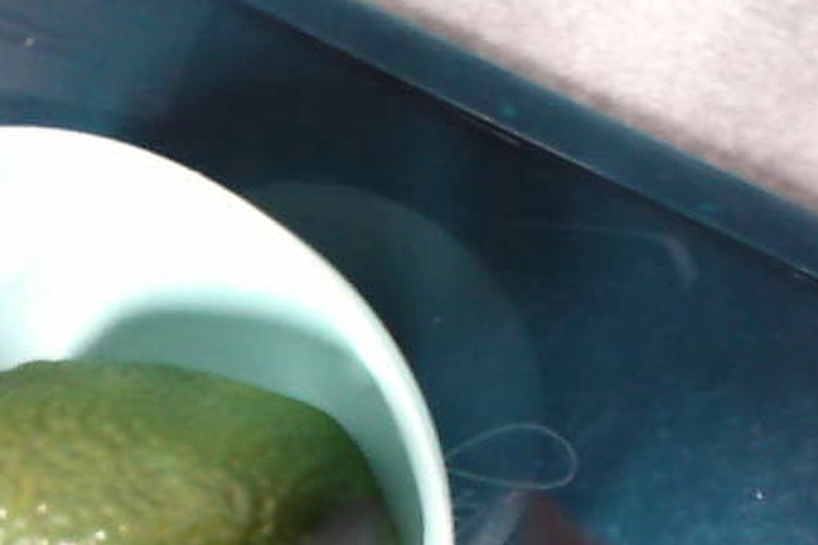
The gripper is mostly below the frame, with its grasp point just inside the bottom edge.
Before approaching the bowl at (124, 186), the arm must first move 4.7 cm to the left and 4.8 cm up.
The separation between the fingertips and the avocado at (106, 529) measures 4.8 cm.
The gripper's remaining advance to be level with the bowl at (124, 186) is 1.4 cm.
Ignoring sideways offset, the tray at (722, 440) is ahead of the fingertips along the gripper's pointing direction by 2.8 cm.
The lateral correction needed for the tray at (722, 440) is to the right.
